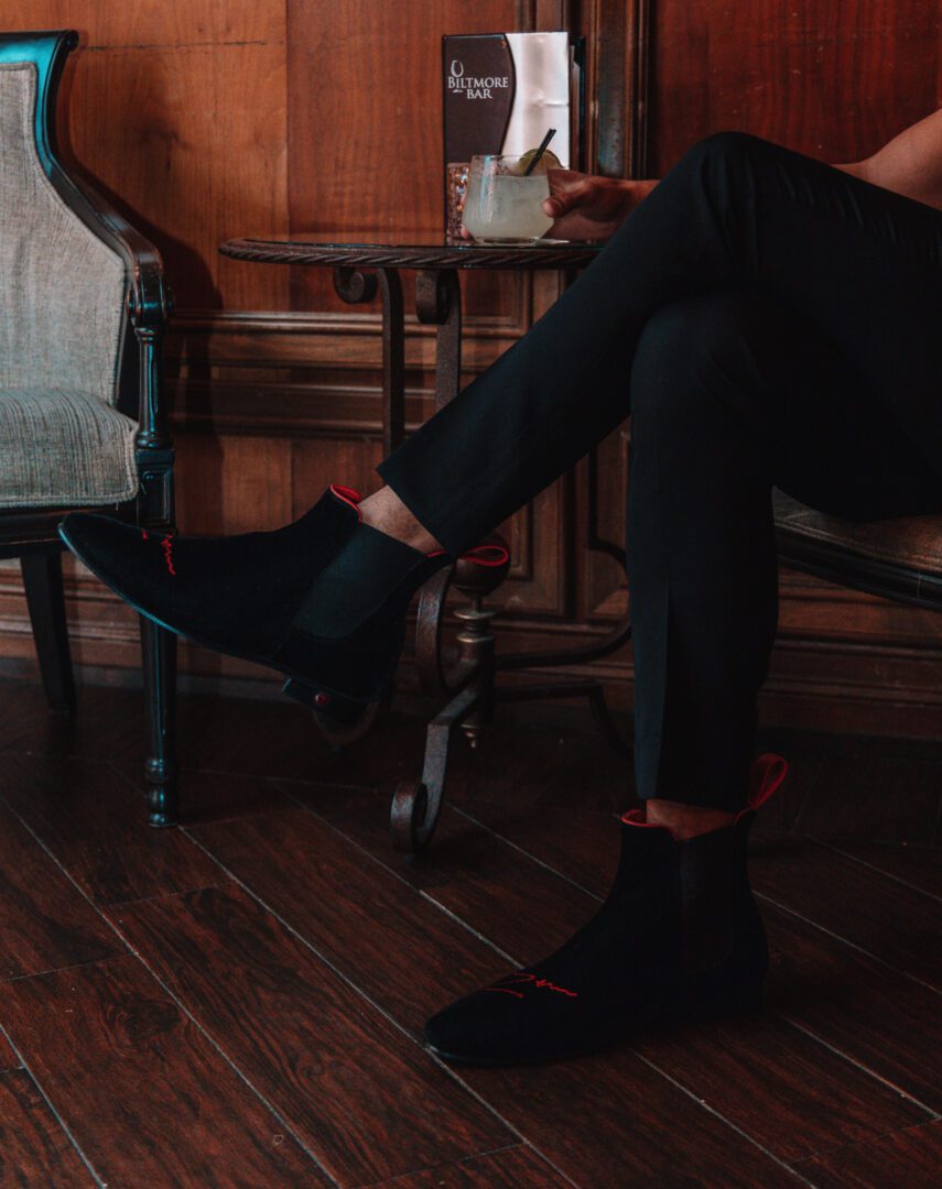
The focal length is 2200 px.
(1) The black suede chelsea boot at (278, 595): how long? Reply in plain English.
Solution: Approximately 0.38 m.
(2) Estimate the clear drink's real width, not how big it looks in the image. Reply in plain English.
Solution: It's about 0.09 m across.
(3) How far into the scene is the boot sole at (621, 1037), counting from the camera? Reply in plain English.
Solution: It's about 1.83 m away.
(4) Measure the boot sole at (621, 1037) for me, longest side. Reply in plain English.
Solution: 0.28 m end to end.
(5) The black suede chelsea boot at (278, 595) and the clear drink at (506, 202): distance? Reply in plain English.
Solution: Close to 0.51 m.
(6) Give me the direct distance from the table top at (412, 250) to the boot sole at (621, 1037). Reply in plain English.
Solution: roughly 0.79 m
